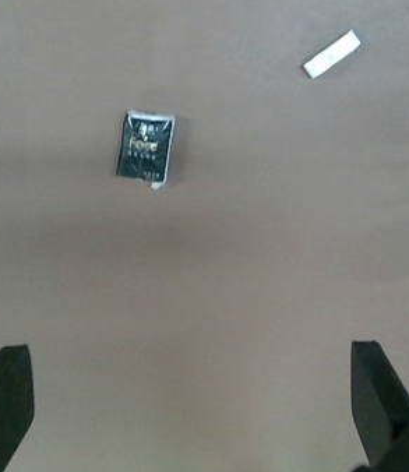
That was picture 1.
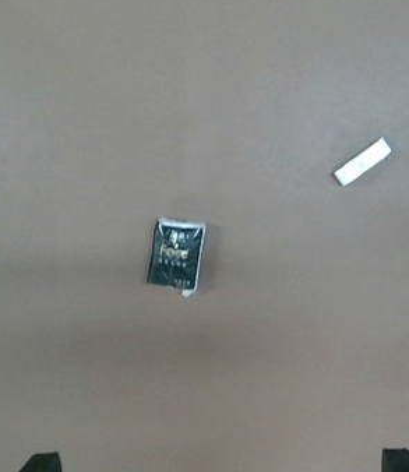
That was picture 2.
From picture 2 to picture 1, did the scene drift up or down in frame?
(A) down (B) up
B
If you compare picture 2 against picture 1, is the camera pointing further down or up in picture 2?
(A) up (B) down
A
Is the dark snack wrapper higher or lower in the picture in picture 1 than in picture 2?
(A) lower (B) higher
B
